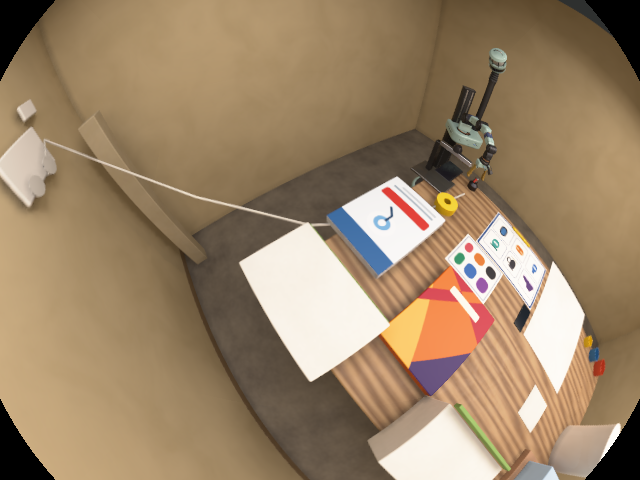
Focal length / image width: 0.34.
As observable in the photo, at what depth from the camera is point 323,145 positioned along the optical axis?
209.0cm

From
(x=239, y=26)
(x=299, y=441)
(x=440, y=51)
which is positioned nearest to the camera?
(x=239, y=26)

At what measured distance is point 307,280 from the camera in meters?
0.64

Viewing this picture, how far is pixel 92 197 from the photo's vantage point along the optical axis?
0.65 meters

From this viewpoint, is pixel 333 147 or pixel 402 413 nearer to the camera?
pixel 402 413

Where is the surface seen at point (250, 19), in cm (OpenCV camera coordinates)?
(-44.0, -139.7, 79.4)

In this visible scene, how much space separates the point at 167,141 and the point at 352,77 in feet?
5.43

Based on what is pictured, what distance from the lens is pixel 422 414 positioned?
0.48m

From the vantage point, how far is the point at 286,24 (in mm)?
933

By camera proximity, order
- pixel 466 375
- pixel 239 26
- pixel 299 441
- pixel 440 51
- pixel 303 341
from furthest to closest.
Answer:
pixel 440 51, pixel 299 441, pixel 239 26, pixel 466 375, pixel 303 341

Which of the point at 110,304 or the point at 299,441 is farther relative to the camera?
the point at 299,441

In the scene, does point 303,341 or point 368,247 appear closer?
point 303,341

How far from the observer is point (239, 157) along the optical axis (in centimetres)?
163.4

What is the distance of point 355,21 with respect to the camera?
3.594 ft

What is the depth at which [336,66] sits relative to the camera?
1415 millimetres

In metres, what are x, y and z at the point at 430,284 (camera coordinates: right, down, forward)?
(0.480, 0.193, 0.838)

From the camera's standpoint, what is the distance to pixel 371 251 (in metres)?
0.88

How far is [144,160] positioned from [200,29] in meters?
0.96

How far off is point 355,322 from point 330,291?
4.65 inches

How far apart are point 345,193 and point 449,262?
1.38 metres

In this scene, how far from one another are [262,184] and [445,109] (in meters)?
2.49

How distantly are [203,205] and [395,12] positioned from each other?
102.68 inches

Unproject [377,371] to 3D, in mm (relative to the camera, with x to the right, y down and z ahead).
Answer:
(213, 488, 677)
